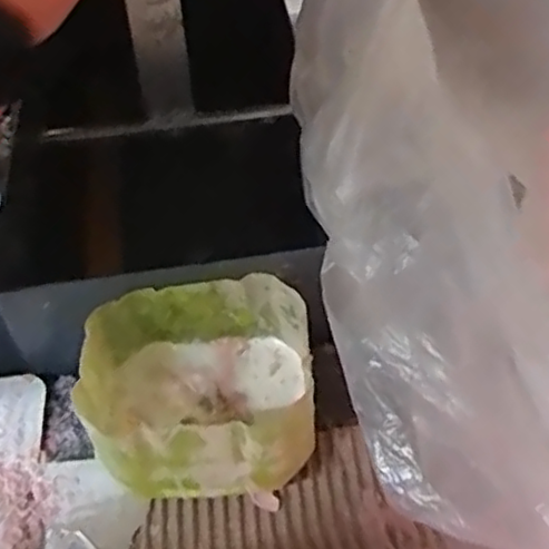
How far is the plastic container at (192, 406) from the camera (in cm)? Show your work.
Opposite edges: (71, 391), (313, 391)
Real size ≈ 10.4 cm
Size in the image = 313 − 71 = 242 px
Focal length ≈ 740 px
Depth = focal length × real size / size in the image = 740 × 10.4 / 242 = 31.8 cm
